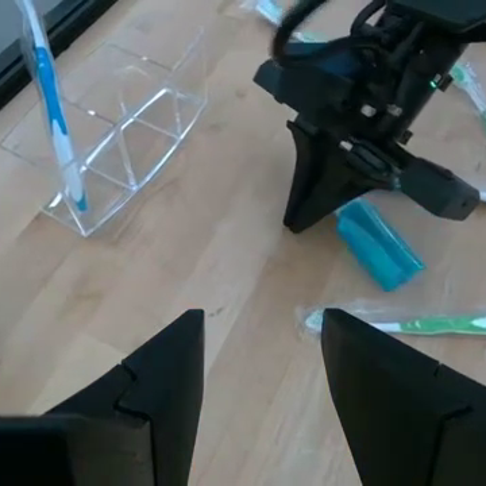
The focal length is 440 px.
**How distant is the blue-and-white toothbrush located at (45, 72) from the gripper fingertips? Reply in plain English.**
Distance from the fingertips to the blue-and-white toothbrush located at (45, 72): 10.5 inches.

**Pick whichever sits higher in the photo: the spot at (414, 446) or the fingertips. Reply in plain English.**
The fingertips are higher in the photo.

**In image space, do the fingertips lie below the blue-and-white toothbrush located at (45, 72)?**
Yes.

